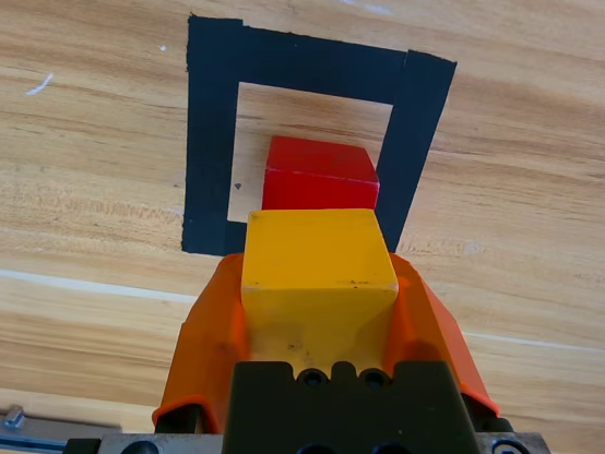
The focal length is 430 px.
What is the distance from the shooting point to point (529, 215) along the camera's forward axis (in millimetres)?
198

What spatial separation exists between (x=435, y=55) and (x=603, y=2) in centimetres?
6.0

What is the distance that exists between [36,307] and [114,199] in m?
0.09

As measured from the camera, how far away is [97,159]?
0.609 feet

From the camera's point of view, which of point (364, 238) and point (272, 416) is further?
point (364, 238)

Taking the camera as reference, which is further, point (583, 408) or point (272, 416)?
point (583, 408)

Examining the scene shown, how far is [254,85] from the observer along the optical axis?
0.17 m

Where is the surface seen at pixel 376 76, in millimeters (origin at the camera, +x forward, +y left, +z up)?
(170, -29, 59)

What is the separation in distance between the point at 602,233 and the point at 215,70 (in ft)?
0.62

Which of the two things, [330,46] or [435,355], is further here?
[330,46]

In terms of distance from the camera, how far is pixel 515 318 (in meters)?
0.23

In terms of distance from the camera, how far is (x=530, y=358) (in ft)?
0.79

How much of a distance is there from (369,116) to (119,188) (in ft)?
0.38

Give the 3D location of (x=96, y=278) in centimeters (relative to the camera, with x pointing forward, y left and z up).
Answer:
(21.5, 10.5, -2.7)

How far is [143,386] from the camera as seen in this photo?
25.3cm

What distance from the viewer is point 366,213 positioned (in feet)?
0.46

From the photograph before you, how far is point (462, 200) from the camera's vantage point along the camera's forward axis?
195 millimetres
